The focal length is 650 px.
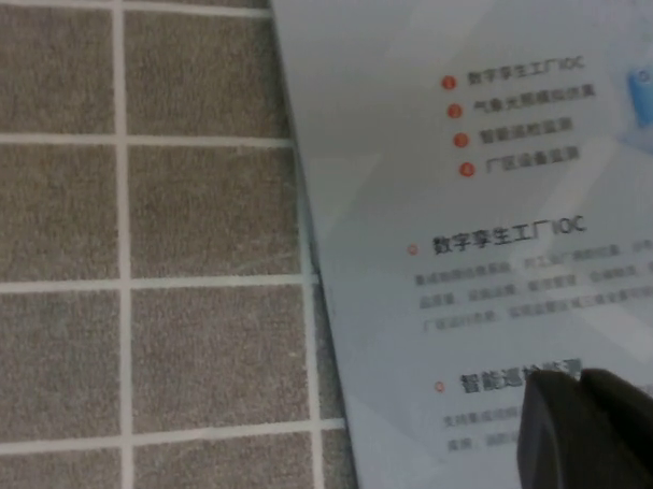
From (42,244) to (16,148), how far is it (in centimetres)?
3.0

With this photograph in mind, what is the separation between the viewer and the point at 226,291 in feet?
0.646

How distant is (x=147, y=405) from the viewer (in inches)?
7.30

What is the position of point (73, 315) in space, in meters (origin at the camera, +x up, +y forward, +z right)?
(-0.020, 0.187, -0.073)

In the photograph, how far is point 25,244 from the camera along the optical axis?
0.620 ft

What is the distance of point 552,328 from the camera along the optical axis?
0.209 metres

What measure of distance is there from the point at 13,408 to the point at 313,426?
0.084 meters

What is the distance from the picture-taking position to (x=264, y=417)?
19.1cm

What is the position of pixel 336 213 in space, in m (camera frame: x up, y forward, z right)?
(0.010, 0.208, 0.003)

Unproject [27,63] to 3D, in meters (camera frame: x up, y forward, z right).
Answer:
(0.055, 0.201, -0.092)

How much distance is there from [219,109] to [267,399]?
0.305ft

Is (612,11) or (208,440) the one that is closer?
(208,440)

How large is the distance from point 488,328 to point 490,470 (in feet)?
0.140

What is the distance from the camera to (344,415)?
0.195 metres

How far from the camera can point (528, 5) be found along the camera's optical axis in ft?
0.755

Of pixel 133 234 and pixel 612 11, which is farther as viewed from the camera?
pixel 612 11

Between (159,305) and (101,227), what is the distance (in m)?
0.029

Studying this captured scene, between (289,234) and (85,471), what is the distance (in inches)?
3.52

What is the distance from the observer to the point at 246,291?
198 mm

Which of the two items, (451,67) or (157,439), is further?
(451,67)

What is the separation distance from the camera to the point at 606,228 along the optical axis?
8.62 inches
